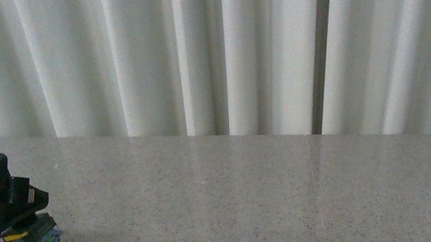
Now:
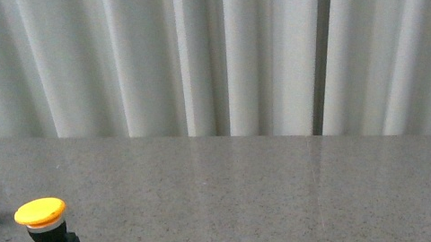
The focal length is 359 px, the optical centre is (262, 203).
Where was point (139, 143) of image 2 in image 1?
[138, 143]
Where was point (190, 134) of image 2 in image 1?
[189, 134]
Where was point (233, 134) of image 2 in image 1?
[232, 134]
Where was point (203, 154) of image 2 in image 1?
[202, 154]
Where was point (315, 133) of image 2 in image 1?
[314, 132]
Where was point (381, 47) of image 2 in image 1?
[380, 45]
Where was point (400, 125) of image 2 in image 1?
[400, 125]
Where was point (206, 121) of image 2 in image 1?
[205, 120]
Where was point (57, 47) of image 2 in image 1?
[56, 46]
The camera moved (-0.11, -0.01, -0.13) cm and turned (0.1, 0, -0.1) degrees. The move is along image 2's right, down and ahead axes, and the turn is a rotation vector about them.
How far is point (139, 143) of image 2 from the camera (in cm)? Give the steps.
Same point in image 1: (138, 143)
Lens distortion: small
With the camera's turn undone = (138, 143) rotated by (-0.1, 0, 0.1) degrees = (138, 143)
Shift in x = 138 - 139 = -1 px, too small to triangulate
Depth ≈ 64.4 cm
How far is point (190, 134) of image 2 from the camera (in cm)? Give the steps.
Same point in image 1: (189, 134)
Lens distortion: small
With the camera's turn undone = (189, 134) rotated by (-0.1, 0, 0.1) degrees = (189, 135)
Shift in x = 189 - 190 = -1 px, too small to triangulate
Depth ≈ 69.3 cm
